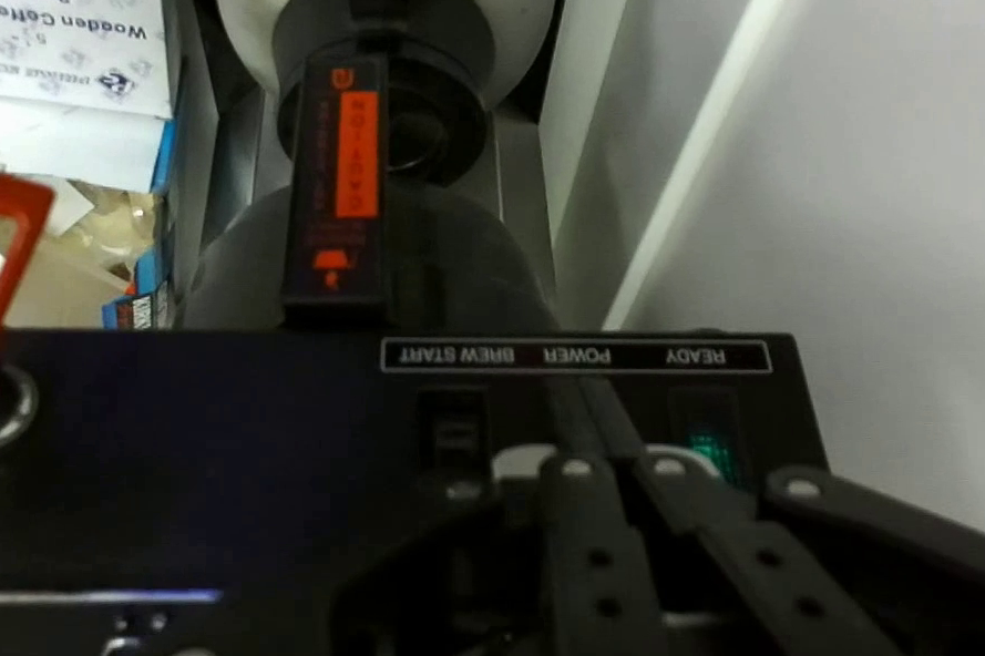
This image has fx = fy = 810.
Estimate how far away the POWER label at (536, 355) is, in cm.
19.9
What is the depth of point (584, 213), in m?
0.641
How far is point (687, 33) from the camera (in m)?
0.422
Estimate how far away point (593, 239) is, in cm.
61.8
